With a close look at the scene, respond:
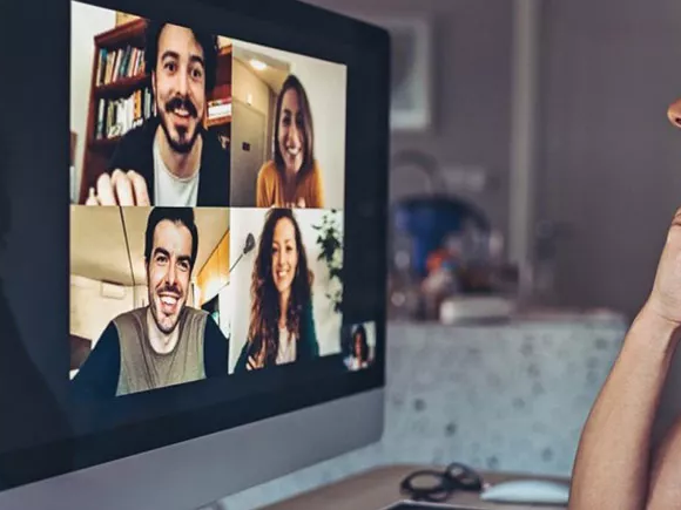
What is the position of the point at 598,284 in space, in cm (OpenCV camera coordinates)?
(107, 12, 493)

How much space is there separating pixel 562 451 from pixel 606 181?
3.28 m

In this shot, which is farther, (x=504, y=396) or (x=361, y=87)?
(x=504, y=396)

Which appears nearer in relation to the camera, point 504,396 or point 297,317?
point 297,317

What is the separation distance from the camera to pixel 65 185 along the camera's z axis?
0.84 metres

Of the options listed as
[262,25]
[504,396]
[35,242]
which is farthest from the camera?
[504,396]

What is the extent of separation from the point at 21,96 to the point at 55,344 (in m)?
0.17

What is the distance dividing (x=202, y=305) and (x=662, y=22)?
3384 mm

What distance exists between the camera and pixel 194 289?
953 mm

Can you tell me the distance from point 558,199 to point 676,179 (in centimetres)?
172

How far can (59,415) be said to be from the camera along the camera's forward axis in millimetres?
847

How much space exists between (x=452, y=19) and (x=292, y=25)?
4266 millimetres

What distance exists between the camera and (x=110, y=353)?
89 cm

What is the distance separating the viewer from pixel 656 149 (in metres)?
4.25

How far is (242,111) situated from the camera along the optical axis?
1.00 meters

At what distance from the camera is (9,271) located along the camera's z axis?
790mm

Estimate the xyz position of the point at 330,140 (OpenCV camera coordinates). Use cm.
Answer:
(-1, -11, 116)

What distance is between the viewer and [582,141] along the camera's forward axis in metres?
4.93

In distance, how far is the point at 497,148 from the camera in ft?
17.0

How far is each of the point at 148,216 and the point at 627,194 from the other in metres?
4.03

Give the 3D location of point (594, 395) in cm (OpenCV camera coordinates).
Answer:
(36, 20, 169)

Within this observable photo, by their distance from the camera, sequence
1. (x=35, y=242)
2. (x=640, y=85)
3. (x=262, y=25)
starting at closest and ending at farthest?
(x=35, y=242) → (x=262, y=25) → (x=640, y=85)
